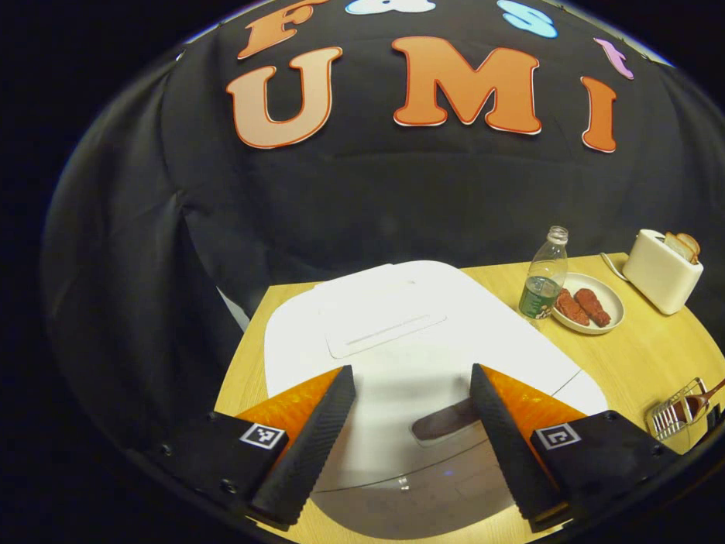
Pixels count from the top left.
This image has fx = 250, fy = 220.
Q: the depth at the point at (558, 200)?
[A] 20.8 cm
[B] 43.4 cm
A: [B] 43.4 cm
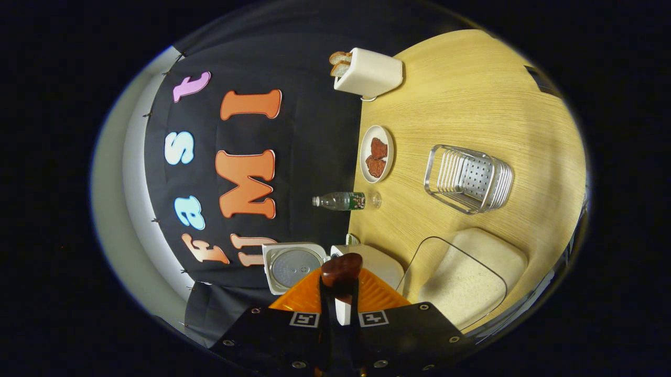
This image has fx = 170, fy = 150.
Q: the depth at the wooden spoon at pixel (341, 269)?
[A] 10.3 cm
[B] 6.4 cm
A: [A] 10.3 cm
